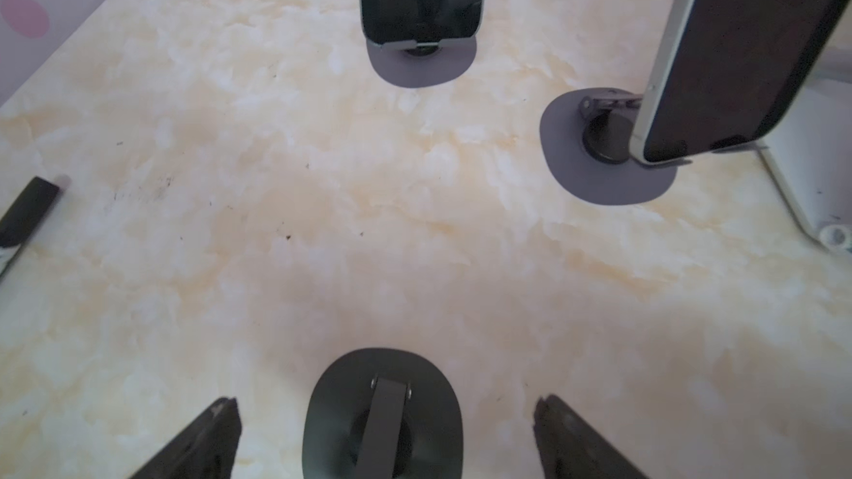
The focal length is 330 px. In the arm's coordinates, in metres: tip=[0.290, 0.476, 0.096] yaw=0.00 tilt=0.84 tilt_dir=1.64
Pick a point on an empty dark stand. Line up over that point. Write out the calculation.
Empty dark stand: pixel (382, 433)
Where the gripper would land: (395, 396)
Gap right in the picture ≈ -0.005 m
Gap up in the picture ≈ -0.014 m
Picture right, in the arm's axes = (cos(yaw), sin(yaw)) = (cos(0.00), sin(0.00)) = (1.000, 0.000)
Picture up, in the arm's axes = (-sin(yaw), cos(yaw)) = (0.000, 1.000)
Move = gap right × picture right + gap up × picture up = -0.005 × (1.000, 0.000) + (-0.014) × (0.000, 1.000) = (-0.005, -0.014) m
Goal = tip + move = (0.290, 0.476) + (-0.005, -0.014) = (0.285, 0.462) m
Distance to move = √((-0.005)² + (-0.014)²) = 0.015 m
Lined up to begin with (within 0.02 m)? 0.015 < 0.02, so yes
